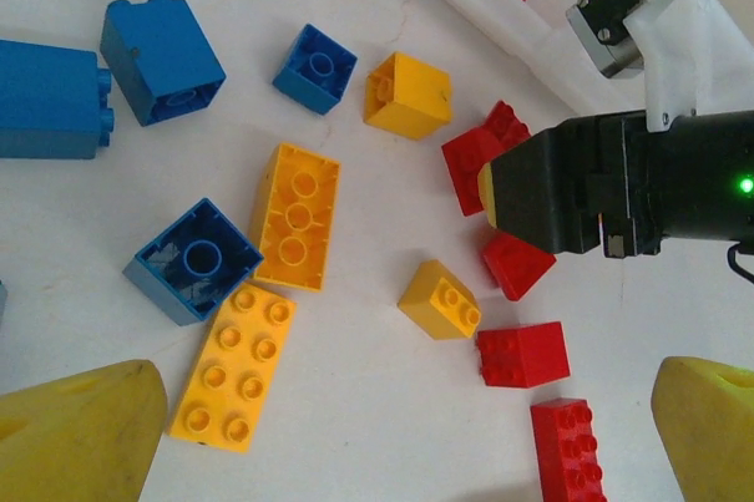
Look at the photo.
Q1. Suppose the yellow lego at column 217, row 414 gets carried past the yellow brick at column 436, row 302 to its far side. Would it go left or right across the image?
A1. right

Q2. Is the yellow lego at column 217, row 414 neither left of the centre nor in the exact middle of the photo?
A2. no

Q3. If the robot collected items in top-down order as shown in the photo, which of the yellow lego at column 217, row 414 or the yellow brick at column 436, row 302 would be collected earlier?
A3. the yellow brick

